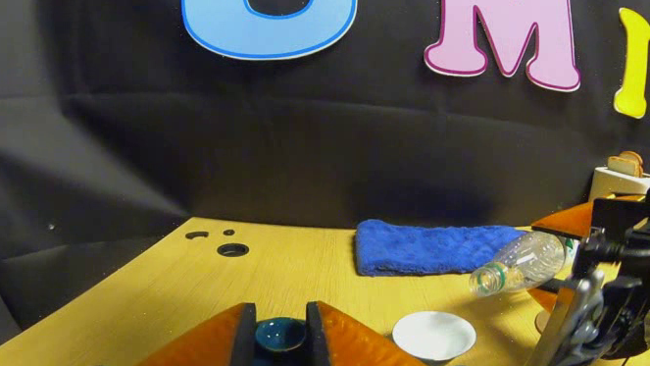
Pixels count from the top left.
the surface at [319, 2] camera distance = 410 millimeters
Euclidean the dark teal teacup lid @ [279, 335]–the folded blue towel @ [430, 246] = 430 millimeters
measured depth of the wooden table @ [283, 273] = 446 millimeters
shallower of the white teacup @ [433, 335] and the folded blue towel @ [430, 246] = the white teacup
